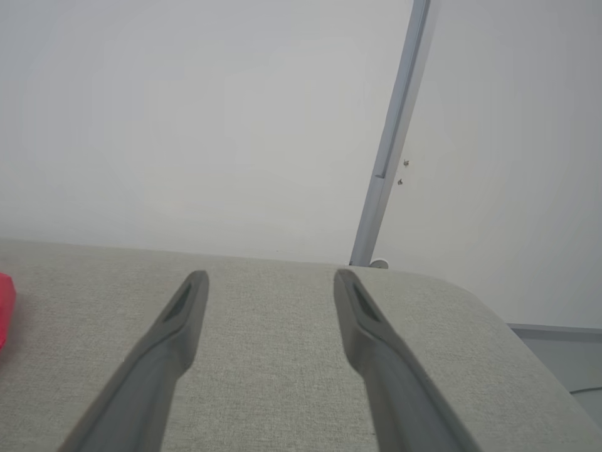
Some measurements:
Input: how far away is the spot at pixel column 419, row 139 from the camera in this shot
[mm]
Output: ~627 mm
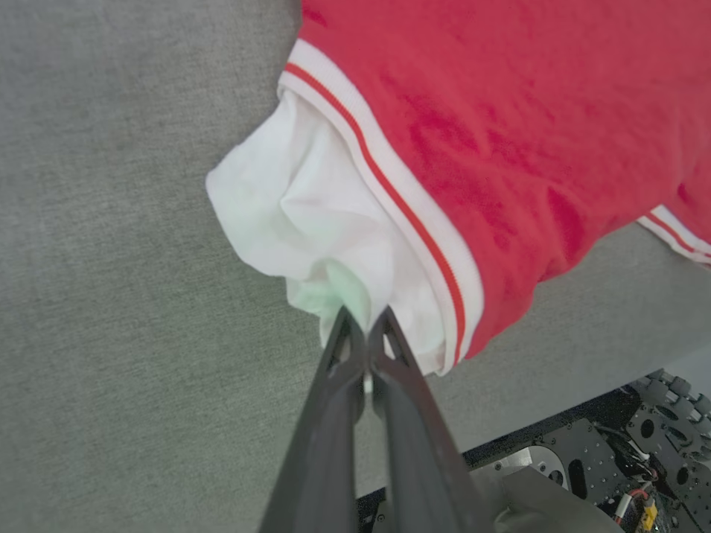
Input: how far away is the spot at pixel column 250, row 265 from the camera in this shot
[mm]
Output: ~158 mm
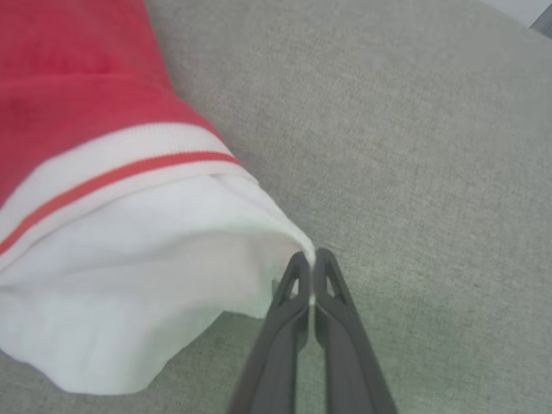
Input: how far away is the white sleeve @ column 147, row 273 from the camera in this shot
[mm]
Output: ~116 mm
